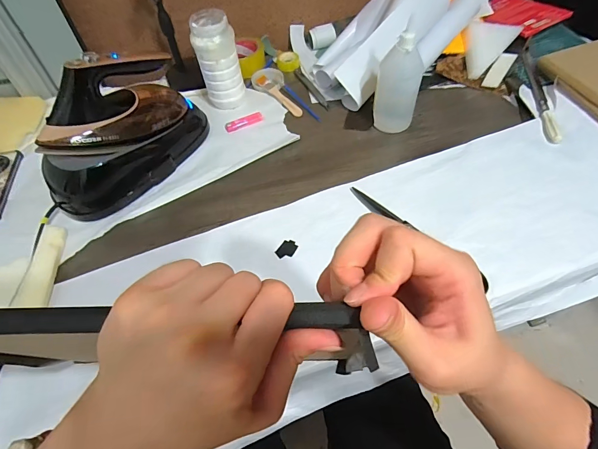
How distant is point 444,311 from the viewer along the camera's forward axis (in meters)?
0.188

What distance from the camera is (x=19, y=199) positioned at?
639 millimetres

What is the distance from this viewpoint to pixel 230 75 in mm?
700

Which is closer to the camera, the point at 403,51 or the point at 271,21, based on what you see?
the point at 403,51

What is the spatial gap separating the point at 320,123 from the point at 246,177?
0.629 ft

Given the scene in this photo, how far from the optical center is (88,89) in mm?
534

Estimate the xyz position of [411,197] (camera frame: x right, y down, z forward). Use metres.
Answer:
(0.186, -0.045, 0.589)

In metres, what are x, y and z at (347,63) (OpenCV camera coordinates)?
(0.093, -0.309, 0.684)

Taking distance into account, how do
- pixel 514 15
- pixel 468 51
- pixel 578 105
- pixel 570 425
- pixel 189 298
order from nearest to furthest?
pixel 189 298 < pixel 570 425 < pixel 578 105 < pixel 468 51 < pixel 514 15

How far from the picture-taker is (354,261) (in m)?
0.183

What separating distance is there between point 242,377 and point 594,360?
1.370 metres

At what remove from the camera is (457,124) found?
0.704m

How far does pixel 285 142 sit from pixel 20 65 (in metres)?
0.568

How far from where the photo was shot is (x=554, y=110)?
689 mm

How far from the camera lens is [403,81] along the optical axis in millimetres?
609

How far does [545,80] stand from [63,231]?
37.81 inches

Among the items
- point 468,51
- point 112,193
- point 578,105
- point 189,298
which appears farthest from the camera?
point 468,51

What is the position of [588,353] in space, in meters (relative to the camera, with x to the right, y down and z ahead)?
(0.898, 0.398, 1.100)

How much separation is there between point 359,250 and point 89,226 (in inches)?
22.52

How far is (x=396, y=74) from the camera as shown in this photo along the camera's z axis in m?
0.602

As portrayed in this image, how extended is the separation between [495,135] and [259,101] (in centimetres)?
46.7

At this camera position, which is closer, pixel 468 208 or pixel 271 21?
pixel 468 208

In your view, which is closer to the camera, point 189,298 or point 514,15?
point 189,298
